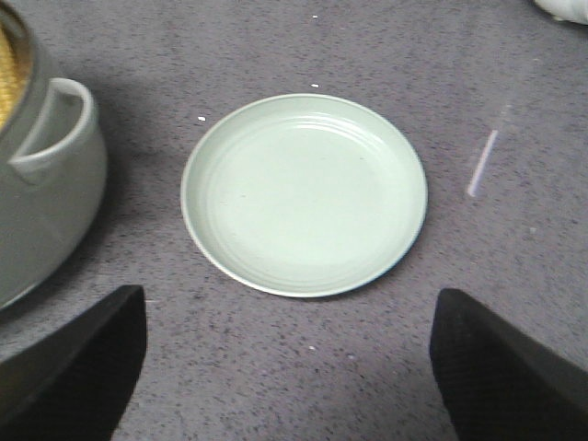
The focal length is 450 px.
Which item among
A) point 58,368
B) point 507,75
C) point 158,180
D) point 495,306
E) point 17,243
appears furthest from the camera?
point 507,75

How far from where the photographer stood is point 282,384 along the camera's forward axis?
319mm

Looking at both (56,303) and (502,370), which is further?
(56,303)

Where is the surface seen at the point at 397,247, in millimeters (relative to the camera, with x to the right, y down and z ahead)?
(77, 20, 345)

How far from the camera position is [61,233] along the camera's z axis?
327 mm

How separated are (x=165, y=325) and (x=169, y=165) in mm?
150

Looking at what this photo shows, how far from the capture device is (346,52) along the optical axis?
48.8 cm

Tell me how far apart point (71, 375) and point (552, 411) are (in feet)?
0.26

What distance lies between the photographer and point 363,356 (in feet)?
1.07

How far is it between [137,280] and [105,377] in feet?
0.91

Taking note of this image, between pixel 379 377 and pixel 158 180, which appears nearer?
pixel 379 377

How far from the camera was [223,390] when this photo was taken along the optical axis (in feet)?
1.04

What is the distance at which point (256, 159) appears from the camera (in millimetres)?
404

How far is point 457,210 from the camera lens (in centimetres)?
38.5

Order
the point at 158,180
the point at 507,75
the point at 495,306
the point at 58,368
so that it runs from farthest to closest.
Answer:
the point at 507,75, the point at 158,180, the point at 495,306, the point at 58,368

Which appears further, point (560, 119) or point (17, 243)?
point (560, 119)

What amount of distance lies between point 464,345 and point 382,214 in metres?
0.27

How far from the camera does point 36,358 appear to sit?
0.08 metres

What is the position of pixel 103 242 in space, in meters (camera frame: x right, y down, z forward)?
(-0.156, 0.018, 0.381)

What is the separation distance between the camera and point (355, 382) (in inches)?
12.52

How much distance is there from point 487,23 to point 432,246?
293 mm

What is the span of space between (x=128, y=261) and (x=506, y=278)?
0.29 metres

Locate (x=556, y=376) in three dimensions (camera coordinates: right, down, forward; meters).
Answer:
(0.045, 0.027, 0.080)
